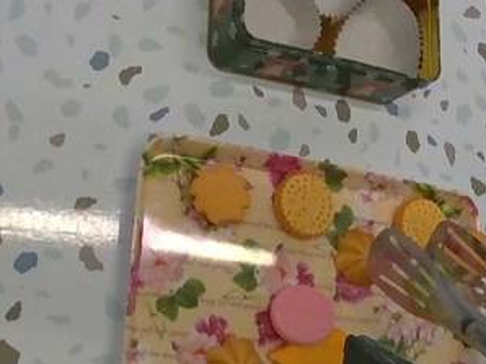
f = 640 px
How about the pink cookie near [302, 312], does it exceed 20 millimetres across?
Yes.
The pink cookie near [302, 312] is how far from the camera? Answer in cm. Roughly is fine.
44
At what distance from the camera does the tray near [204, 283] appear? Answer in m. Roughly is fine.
0.43
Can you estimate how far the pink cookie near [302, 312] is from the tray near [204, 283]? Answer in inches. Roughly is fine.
3
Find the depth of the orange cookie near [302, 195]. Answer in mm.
460
